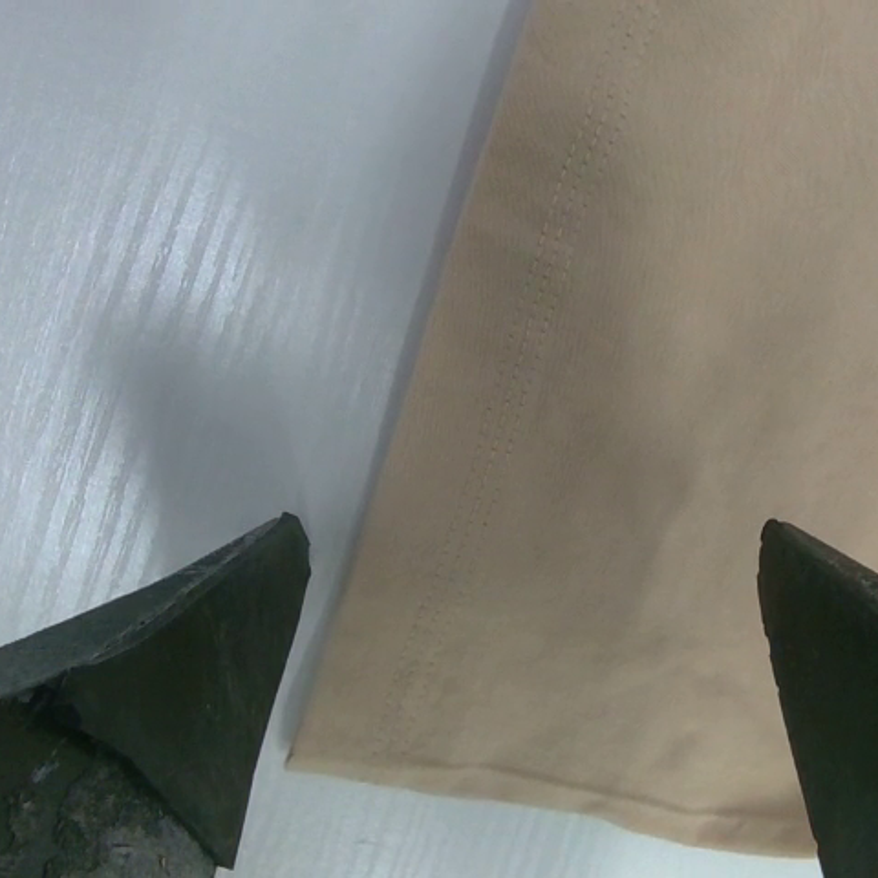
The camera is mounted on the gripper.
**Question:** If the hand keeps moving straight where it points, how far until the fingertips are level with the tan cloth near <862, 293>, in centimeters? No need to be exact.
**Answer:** 5

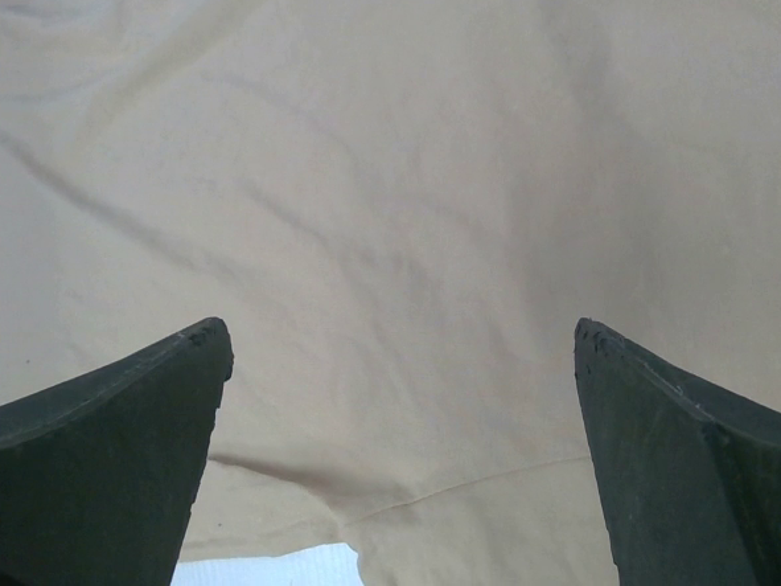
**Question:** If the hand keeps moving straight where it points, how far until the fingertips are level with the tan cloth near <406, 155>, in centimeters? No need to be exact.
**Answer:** 15

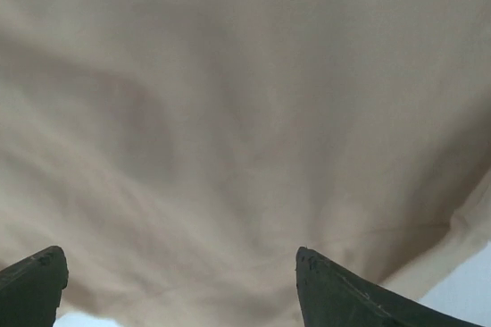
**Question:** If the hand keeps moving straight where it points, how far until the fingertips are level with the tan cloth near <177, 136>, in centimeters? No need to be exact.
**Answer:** 5

